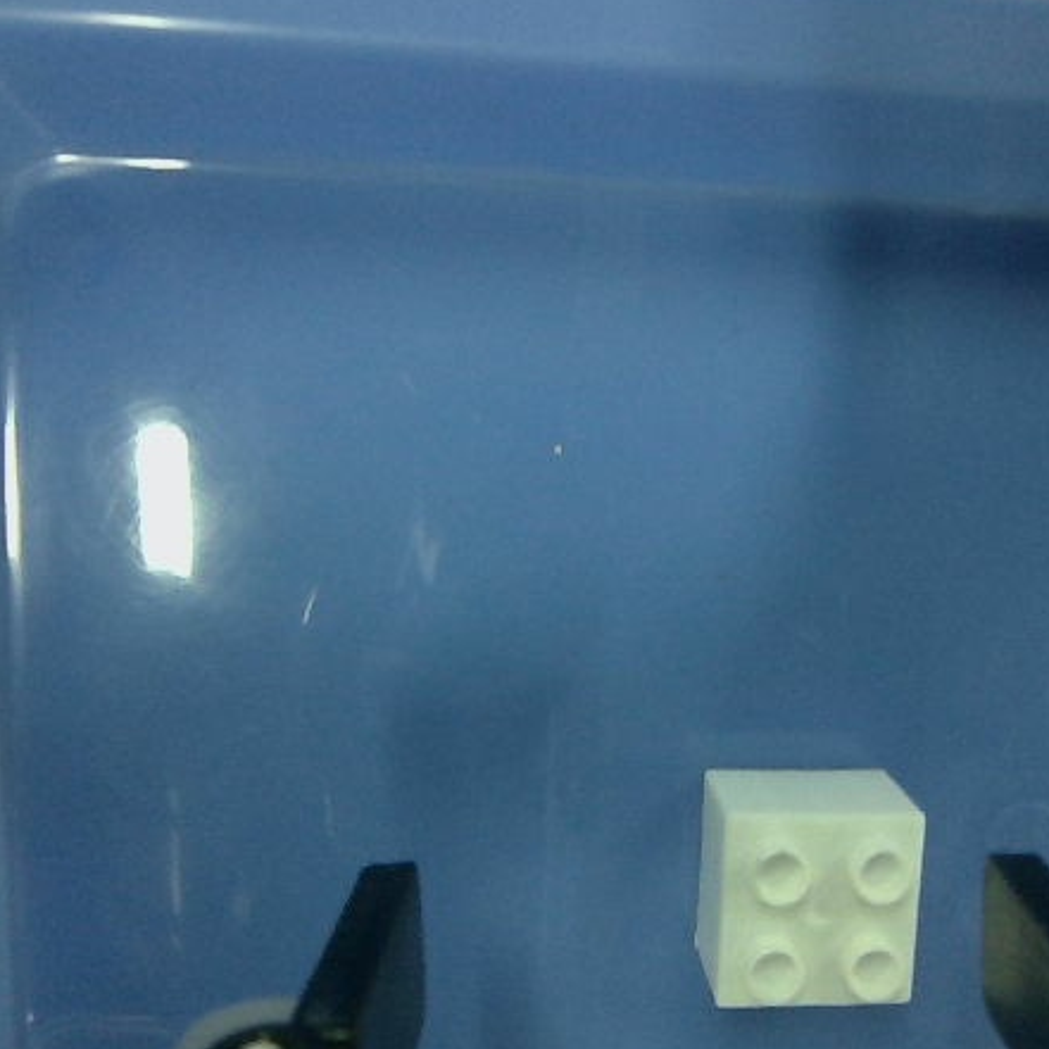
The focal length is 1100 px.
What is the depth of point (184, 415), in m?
0.173
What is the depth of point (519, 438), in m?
0.180
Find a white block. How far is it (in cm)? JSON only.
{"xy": [812, 850], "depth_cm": 17.5}
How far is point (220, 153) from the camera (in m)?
0.166
